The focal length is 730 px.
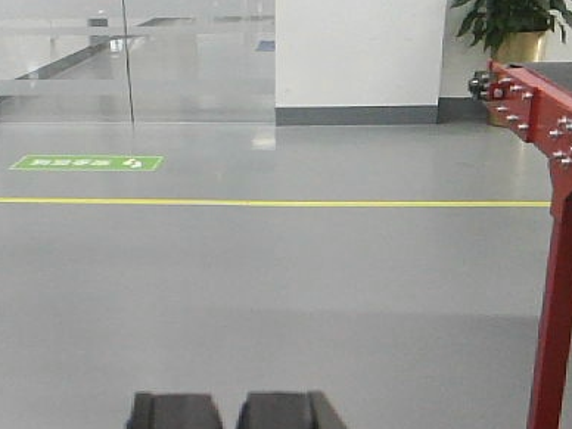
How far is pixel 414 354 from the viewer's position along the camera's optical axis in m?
1.875

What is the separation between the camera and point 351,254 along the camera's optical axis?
2.477 meters

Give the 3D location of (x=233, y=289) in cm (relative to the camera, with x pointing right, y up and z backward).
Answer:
(-16.1, -23.0, -221.7)

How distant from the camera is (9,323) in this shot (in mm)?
2007

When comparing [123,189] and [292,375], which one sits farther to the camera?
[123,189]

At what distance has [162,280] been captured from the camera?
227.2 centimetres

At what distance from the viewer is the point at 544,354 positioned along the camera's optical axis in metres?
1.243

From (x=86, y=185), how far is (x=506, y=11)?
2.331 meters

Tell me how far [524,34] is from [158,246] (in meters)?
2.467

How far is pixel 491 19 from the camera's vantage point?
3.987 m

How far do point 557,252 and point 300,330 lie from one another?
905mm

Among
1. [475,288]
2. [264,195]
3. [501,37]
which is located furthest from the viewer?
[501,37]

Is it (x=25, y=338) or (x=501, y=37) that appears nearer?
(x=25, y=338)

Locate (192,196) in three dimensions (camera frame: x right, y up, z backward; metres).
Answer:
(-0.398, 0.076, -3.066)

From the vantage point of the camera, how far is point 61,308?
2096mm

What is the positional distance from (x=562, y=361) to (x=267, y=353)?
2.664 ft

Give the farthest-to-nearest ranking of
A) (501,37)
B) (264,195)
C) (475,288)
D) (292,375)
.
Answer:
(501,37) > (264,195) > (475,288) > (292,375)

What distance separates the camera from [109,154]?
12.150 feet

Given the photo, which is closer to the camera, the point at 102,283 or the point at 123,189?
the point at 102,283

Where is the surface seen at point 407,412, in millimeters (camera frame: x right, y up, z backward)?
(269, -442, -1647)

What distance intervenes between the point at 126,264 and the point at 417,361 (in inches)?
40.99

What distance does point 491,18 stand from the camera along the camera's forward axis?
3.985 m

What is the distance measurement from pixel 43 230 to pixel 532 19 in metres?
2.728
